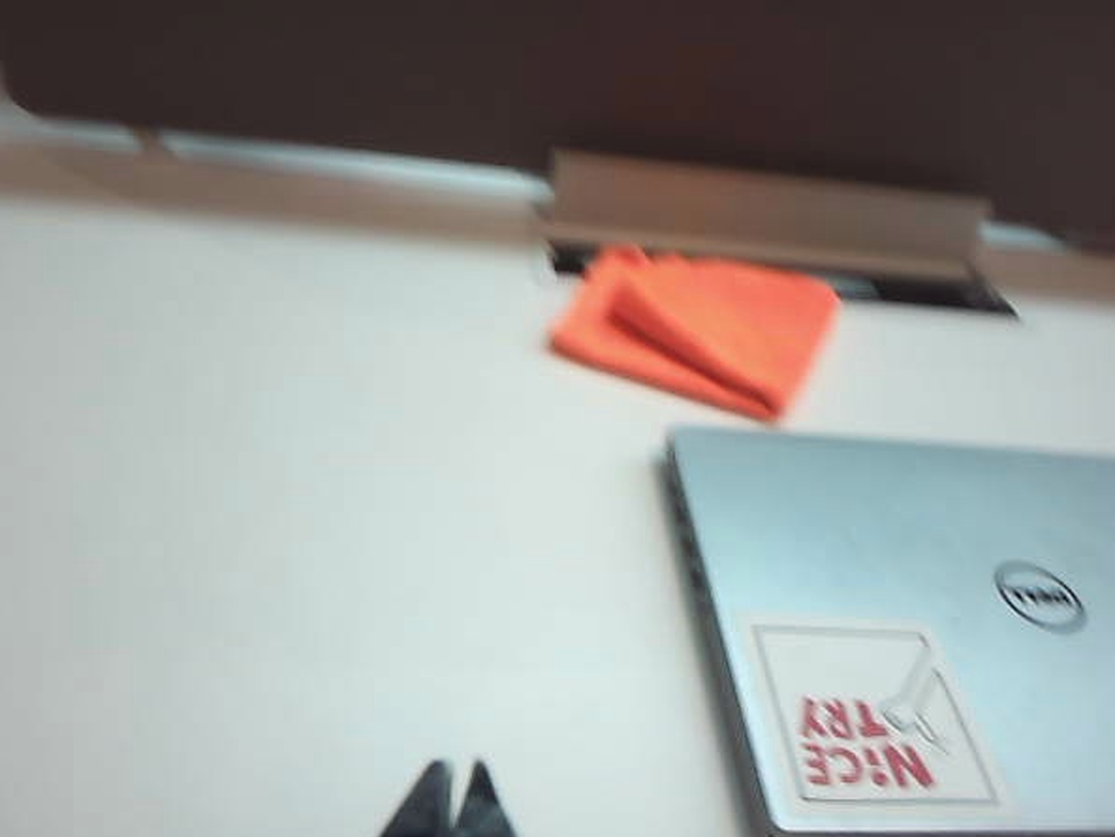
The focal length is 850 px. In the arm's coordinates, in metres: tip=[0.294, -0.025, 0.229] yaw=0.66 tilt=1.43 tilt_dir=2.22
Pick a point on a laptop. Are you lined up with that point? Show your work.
Laptop: at (910, 606)
Where the gripper would land if lowered vertically: below the picture
Gap right in the picture ≈ 0.198 m
Gap up in the picture ≈ 0.218 m
Picture right, in the arm's axes = (cos(yaw), sin(yaw)) = (cos(0.66), sin(0.66)) = (0.790, 0.613)
Picture up, in the arm's axes = (-sin(yaw), cos(yaw)) = (-0.613, 0.790)
Move = gap right × picture right + gap up × picture up = 0.198 × (0.790, 0.613) + 0.218 × (-0.613, 0.790) = (0.023, 0.294) m
New position = tip + move = (0.294, -0.025) + (0.023, 0.294) = (0.317, 0.269) m
Distance to move = √(0.023² + 0.294²) = 0.295 m
Lined up (within 0.02 m)? 0.295 ≥ 0.02, so no
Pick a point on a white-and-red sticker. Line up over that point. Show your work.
White-and-red sticker: at (873, 723)
Where the gripper would land if lowered vertically: below the picture
Gap right in the picture ≈ 0.162 m
Gap up in the picture ≈ 0.155 m
Picture right, in the arm's axes = (cos(yaw), sin(yaw)) = (cos(0.66), sin(0.66)) = (0.790, 0.613)
Picture up, in the arm's axes = (-sin(yaw), cos(yaw)) = (-0.613, 0.790)
Move = gap right × picture right + gap up × picture up = 0.162 × (0.790, 0.613) + 0.155 × (-0.613, 0.790) = (0.033, 0.222) m
New position = tip + move = (0.294, -0.025) + (0.033, 0.222) = (0.327, 0.197) m
Distance to move = √(0.033² + 0.222²) = 0.224 m
Lined up before moving (within 0.02 m)? 0.224 ≥ 0.02, so no
